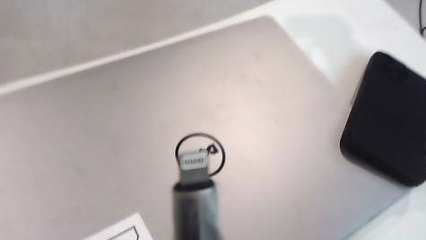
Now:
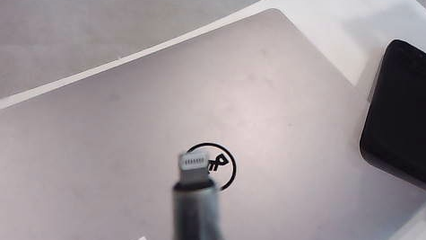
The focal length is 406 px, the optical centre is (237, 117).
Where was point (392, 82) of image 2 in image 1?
[373, 88]
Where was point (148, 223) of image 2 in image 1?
[142, 202]
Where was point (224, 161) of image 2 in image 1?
[215, 150]
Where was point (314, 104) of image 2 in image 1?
[300, 104]
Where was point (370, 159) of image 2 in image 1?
[349, 157]
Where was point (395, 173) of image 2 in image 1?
[370, 170]
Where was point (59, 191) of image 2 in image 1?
[62, 169]
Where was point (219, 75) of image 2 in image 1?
[213, 72]
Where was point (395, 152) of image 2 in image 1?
[371, 151]
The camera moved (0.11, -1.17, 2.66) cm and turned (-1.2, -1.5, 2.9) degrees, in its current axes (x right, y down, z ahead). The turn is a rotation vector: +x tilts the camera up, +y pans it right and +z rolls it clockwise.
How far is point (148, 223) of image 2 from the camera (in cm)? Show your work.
Same point in image 1: (142, 202)
Lens distortion: small
Corrected for the turn = (142, 202) rotated by (1.2, 1.5, -2.9) degrees = (158, 197)
Disparity in y = 197 - 223 = -26 px
Pixels from centre = 197 - 117 = 80 px
Depth = (focal length × move down - pixels from centre × move ahead) / disparity = (406 × (-1.17) - 80 × 2.66) / (-26) = (-475.02 - 212.8) / (-26) = -687.82 / (-26) = 26.5 cm
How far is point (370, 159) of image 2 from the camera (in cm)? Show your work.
Same point in image 1: (349, 157)
Lens distortion: small
Corrected for the turn = (349, 157) rotated by (1.2, 1.5, -2.9) degrees = (362, 143)
Disparity in y = 143 - 159 = -16 px
Pixels from centre = 143 - 117 = 26 px
Depth = (focal length × move down - pixels from centre × move ahead) / disparity = (406 × (-1.17) - 26 × 2.66) / (-16) = (-475.02 - 69.16) / (-16) = -544.18 / (-16) = 34.0 cm
